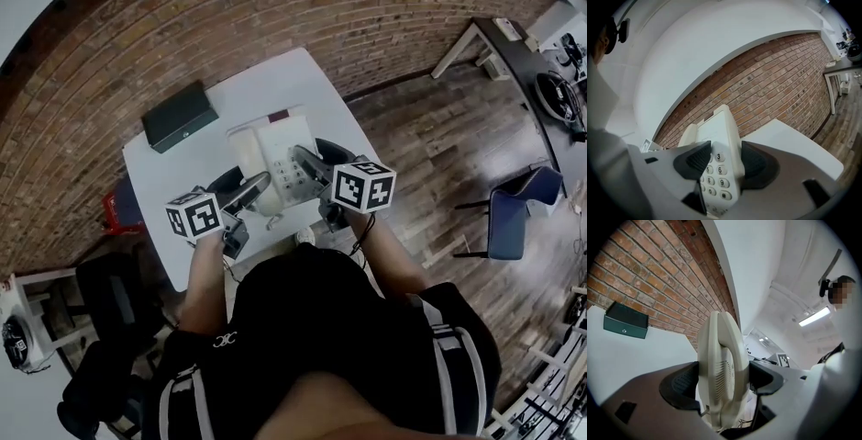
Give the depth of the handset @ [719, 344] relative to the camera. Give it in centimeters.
9.9
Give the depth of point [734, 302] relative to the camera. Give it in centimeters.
79.4
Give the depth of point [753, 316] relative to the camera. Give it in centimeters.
210.6
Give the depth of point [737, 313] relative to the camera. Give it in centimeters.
110.6
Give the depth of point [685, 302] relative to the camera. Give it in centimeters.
43.5
